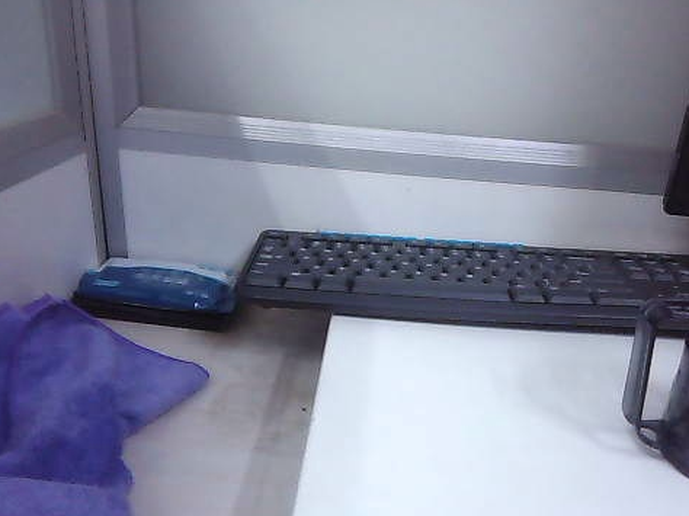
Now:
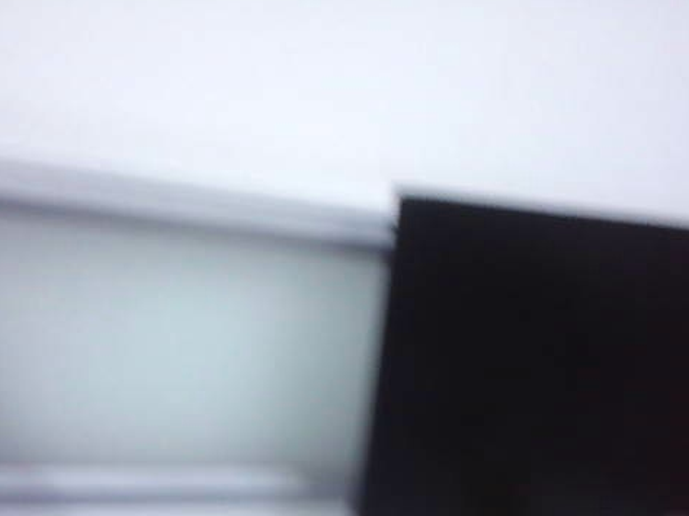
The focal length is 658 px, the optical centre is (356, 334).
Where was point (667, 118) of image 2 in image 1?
out of view
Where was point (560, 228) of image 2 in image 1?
out of view
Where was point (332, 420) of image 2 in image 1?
[641, 83]
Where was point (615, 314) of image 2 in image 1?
out of view
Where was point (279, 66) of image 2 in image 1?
out of view
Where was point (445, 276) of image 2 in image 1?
out of view
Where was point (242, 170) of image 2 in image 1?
out of view
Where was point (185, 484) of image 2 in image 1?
[457, 153]
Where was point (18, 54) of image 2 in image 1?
out of view
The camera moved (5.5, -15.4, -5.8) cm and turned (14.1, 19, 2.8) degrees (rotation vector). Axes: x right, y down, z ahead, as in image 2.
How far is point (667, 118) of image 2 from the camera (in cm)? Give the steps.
Match in image 1: out of view, so can't triangulate
Depth ≈ 66.1 cm
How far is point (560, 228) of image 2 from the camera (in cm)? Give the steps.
Match in image 1: out of view, so can't triangulate
Depth ≈ 56.2 cm
